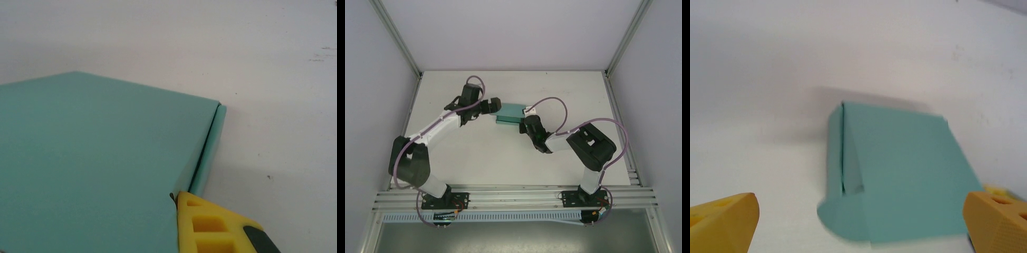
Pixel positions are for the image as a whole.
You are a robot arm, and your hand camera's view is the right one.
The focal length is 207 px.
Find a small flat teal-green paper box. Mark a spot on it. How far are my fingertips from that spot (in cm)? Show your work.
Where the fingertips would meet: at (861, 203), depth ≈ 9.3 cm
Small flat teal-green paper box: at (900, 174), depth ≈ 18.9 cm
Ahead = object depth - fingertip depth = 18.9 - 9.3 = 9.6 cm
Right of the fingertips ≈ 3.8 cm
Down from the fingertips ≈ 0.9 cm
Total distance = √(ahead² + right² + down²) = √(9.6² + 3.8² + 0.9²) = 10.4 cm
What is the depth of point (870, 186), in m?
0.171
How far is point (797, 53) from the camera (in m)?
0.260
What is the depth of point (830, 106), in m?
0.260
